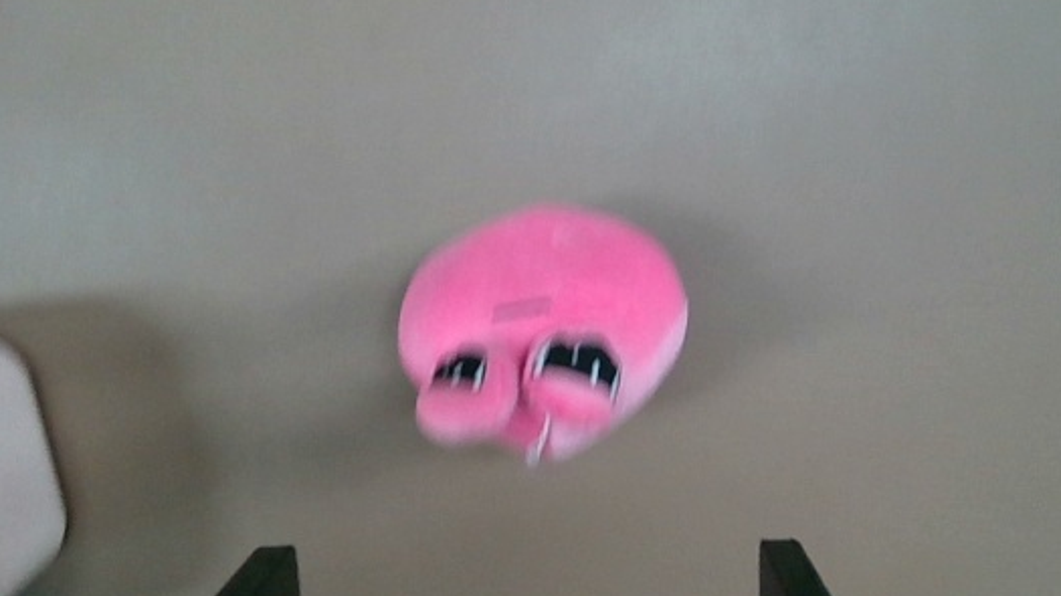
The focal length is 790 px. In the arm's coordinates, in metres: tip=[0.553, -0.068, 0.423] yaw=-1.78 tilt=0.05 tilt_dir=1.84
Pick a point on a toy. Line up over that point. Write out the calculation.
Toy: at (542, 318)
Spot straight below the gripper: (582, 302)
Error right in the picture: about -0.023 m
Error up in the picture: about -0.007 m
Picture right, in the arm's axes = (cos(yaw), sin(yaw)) = (cos(-1.78), sin(-1.78)) = (-0.208, -0.978)
Picture up, in the arm's axes = (-sin(yaw), cos(yaw)) = (0.978, -0.208)
Move = error right * picture right + error up * picture up = -0.023 * (-0.208, -0.978) + (-0.007) * (0.978, -0.208) = (-0.002, 0.024) m
Target = tip + move = (0.553, -0.068) + (-0.002, 0.024) = (0.551, -0.044) m
Length of the move = sqrt((-0.002)^2 + 0.024^2) = 0.024 m
Lined up before the move (within 0.02 m)? 0.024 >= 0.02, so no
